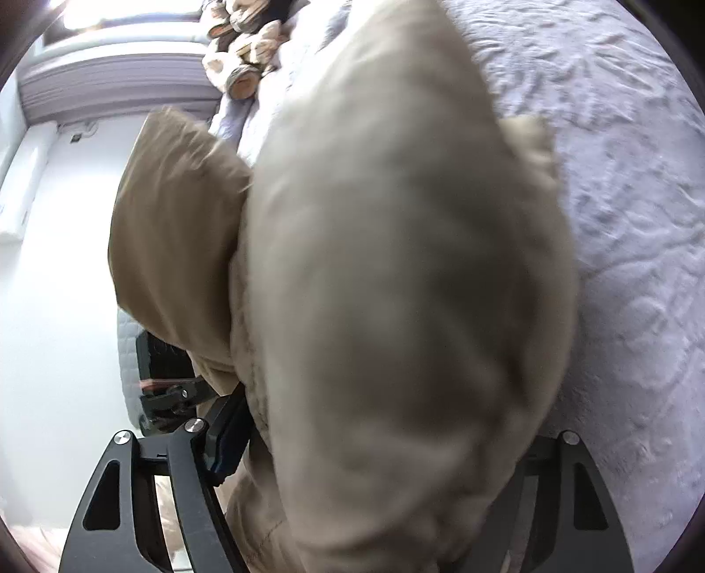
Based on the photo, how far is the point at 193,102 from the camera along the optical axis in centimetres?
149.3

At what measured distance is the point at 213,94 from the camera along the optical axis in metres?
1.542

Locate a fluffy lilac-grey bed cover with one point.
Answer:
(626, 221)

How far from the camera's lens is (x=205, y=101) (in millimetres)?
1567

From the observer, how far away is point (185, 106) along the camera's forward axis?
4.833ft
